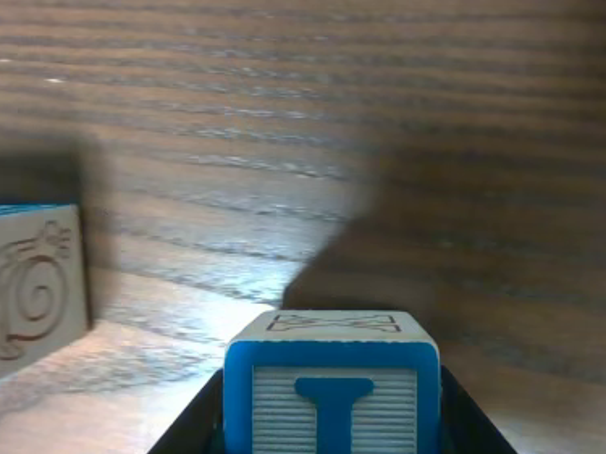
### From this vantage point, how far off is the point at (296, 181)?
A) 7.7 inches
B) 26.2 inches
C) 4.1 inches
D) 14.1 inches
C) 4.1 inches

### From this vantage point, how far off is the point at (34, 288)?
A) 6.7 inches
B) 4.2 inches
B) 4.2 inches

### From this vantage point, how far off is the point at (107, 207)?
A) 13.2 inches
B) 4.6 inches
C) 2.7 inches
D) 7.8 inches
B) 4.6 inches

